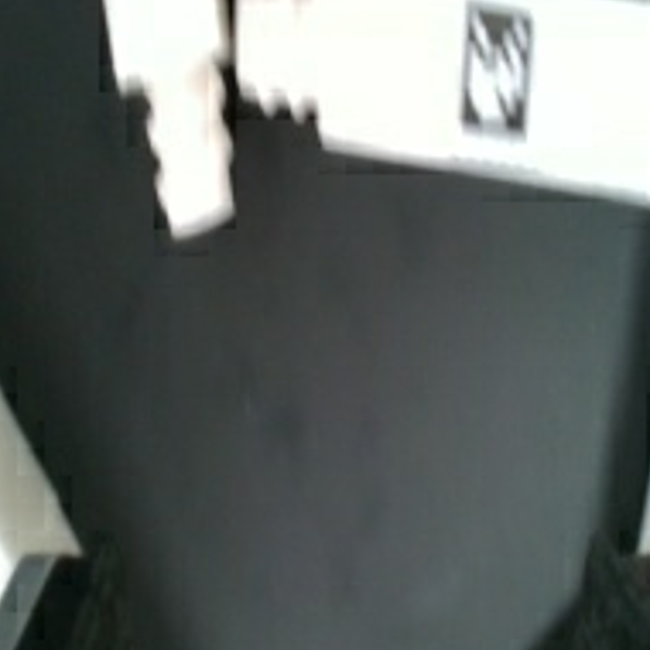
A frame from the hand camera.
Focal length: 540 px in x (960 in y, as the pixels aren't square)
Q: how much behind the tagged leg @ column 477, row 73 is the spot at column 631, row 234
(Unit: centimetres) Number only.
A: 2.9
Q: how much behind the spot at column 323, row 94 is the spot at column 648, row 443
(Unit: centimetres) Number only.
A: 3.5
Q: Tell me how far into the scene the spot at column 487, row 258 sits, measured from the camera. (Unit: centimetres) Number only.
A: 19.6
Q: does the camera sit more than 8.4 centimeters from the spot at column 278, row 354
A: Yes
Q: From the camera, how far is the spot at column 265, row 237 in centimetres? Number only.
A: 19.1
Q: is the camera less than 10 centimeters away from the spot at column 306, row 398
A: No
